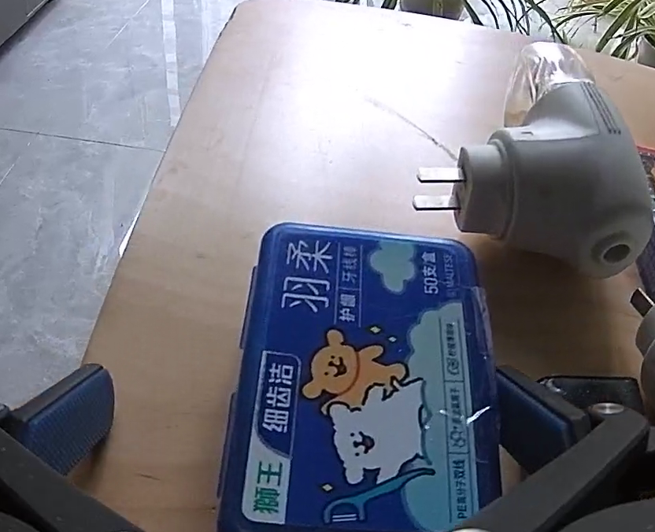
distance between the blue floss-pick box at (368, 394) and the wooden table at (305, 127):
5.8 in
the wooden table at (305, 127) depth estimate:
9.8 in
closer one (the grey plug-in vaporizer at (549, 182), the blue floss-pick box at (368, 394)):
the blue floss-pick box
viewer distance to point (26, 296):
24.0 in
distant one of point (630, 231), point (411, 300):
point (630, 231)
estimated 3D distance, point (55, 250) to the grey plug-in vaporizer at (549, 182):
24.6 in
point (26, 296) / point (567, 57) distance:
23.7 in
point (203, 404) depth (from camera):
6.3 in
